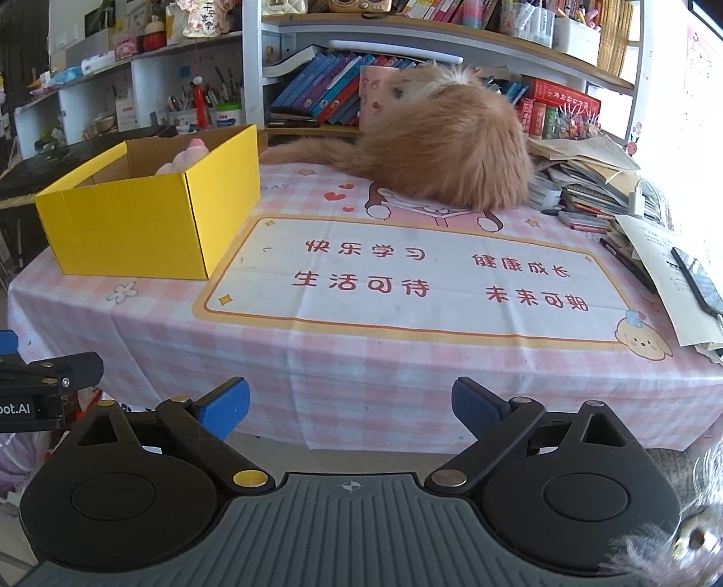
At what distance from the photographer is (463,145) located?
42.7cm

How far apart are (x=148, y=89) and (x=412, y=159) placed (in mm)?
874

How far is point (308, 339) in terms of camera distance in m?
0.274

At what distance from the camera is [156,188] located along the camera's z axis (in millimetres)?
257

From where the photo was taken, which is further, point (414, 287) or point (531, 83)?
point (531, 83)

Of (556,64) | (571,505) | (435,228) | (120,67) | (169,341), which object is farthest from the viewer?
(120,67)

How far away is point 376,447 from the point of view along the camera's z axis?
1.140 feet

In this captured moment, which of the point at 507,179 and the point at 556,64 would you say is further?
the point at 556,64

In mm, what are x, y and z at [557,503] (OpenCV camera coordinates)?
(37, 36, 43)

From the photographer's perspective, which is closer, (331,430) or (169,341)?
(169,341)

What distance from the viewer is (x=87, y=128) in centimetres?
86.1

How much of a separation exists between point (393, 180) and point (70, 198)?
1.503 ft

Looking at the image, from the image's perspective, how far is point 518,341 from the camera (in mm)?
279

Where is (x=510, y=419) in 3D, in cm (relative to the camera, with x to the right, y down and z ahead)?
(4.2, 3.1, 7.7)

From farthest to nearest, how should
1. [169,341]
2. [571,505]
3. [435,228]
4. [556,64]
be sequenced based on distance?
[556,64] → [435,228] → [169,341] → [571,505]

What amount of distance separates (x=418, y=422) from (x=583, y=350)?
18.1cm

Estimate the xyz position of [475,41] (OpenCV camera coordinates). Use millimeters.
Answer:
(302, -620, 589)

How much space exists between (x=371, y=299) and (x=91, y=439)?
0.271 metres

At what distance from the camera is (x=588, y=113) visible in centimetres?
61.8

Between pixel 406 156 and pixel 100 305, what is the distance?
45.8 centimetres

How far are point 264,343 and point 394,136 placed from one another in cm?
38.9

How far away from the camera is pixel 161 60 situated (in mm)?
746

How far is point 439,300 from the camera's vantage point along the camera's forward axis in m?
0.318
